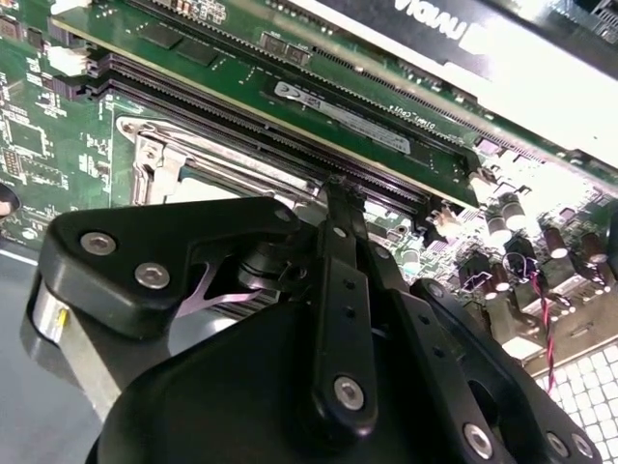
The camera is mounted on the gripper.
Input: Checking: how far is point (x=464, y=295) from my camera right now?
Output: About 19.9 centimetres.
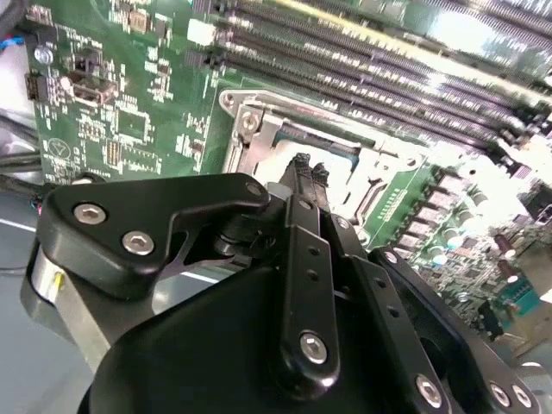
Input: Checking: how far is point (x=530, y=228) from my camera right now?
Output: About 18.7 centimetres.
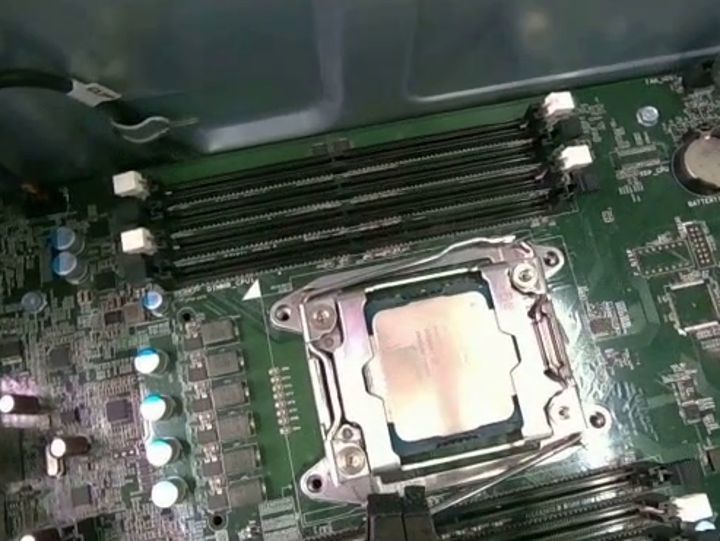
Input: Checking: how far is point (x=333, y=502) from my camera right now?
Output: About 17.9 centimetres.
